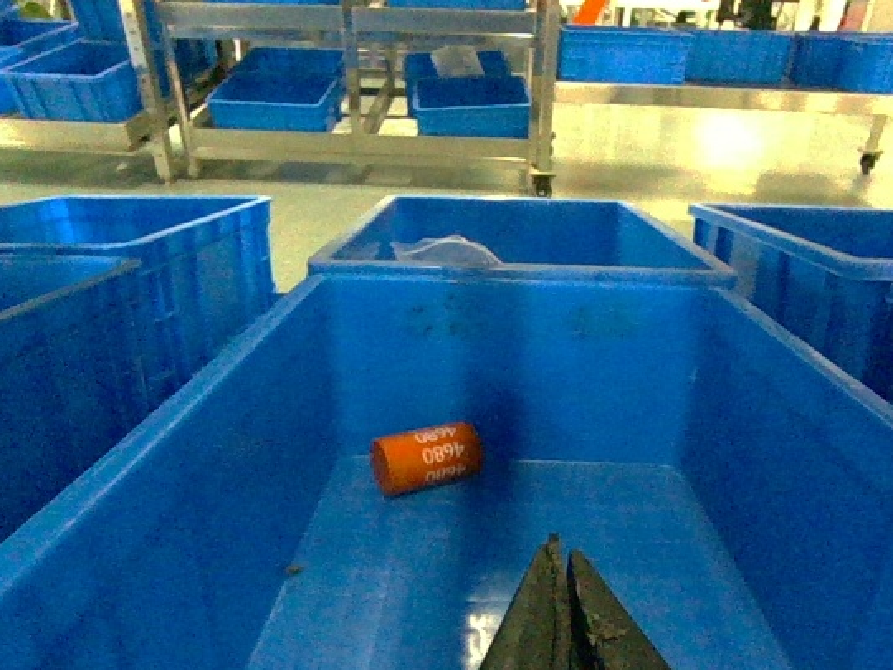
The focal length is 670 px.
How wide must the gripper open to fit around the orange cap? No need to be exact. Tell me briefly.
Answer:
0.05 metres or so.
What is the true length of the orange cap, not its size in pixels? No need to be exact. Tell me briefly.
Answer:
It's 0.09 metres long.
